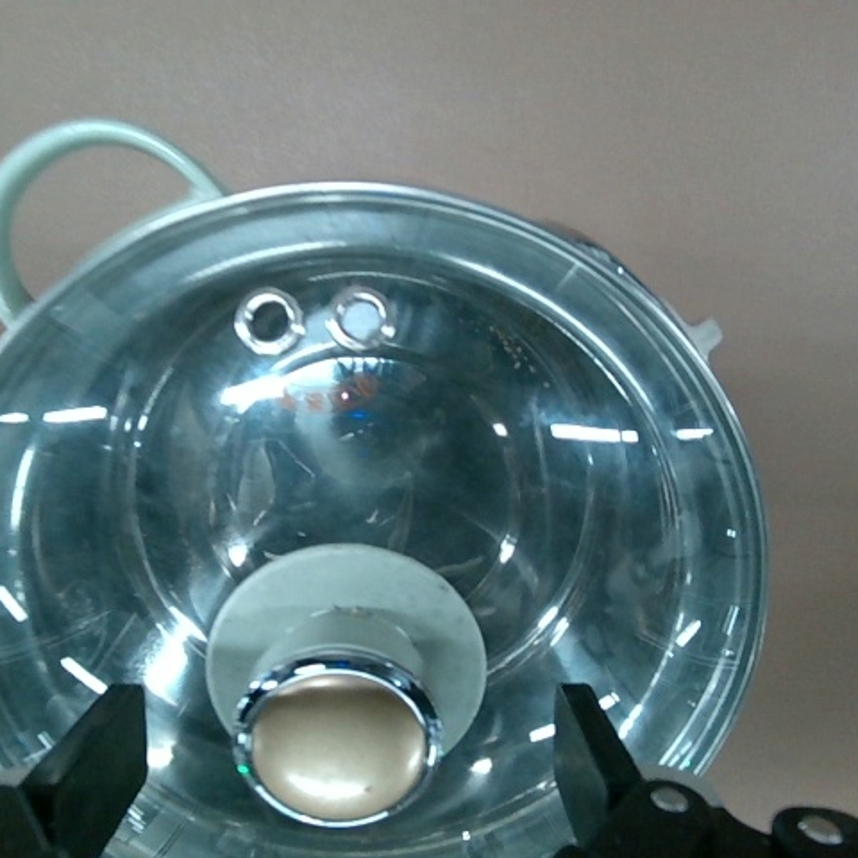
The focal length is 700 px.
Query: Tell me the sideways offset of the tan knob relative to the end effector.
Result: Left: 0.1 centimetres
